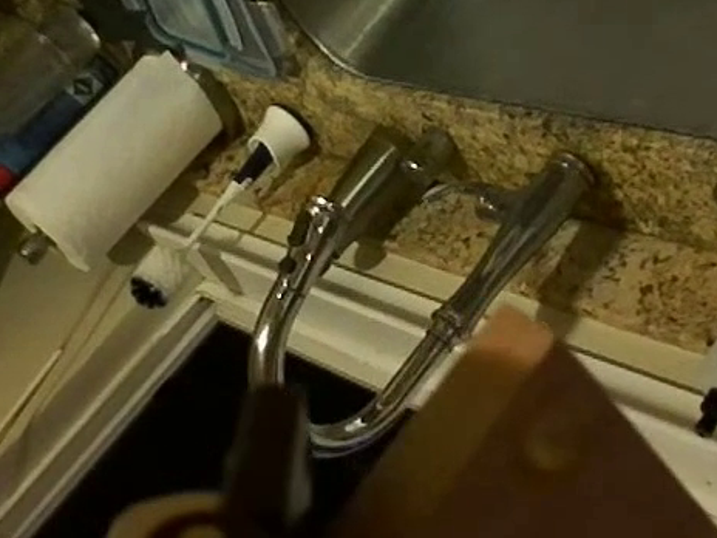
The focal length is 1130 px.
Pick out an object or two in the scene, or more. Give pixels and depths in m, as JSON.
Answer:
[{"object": "sink", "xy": [652, 39], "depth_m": 1.076}, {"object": "tall faucet", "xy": [484, 272], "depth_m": 1.054}]

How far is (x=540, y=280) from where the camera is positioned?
1.16 metres

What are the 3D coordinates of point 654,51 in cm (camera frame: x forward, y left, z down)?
(106.5, -27.8, -20.3)

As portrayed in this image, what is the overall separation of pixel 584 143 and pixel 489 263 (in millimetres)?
148

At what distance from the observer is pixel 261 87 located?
144.5 cm

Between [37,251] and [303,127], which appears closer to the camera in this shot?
[303,127]

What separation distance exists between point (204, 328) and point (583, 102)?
682 mm

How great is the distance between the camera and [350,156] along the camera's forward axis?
142.9cm

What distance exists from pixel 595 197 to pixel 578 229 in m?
0.06

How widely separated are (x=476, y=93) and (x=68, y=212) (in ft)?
1.90

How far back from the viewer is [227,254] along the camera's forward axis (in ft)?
4.79

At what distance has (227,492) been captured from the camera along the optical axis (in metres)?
0.12

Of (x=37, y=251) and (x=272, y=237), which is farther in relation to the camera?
(x=37, y=251)

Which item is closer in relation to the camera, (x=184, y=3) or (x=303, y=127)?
(x=184, y=3)

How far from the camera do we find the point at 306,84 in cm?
136.0

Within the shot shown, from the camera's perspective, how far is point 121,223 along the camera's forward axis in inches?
59.33

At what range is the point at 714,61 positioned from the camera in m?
1.01

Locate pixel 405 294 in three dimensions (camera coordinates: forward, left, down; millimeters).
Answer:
(1249, -53, 29)
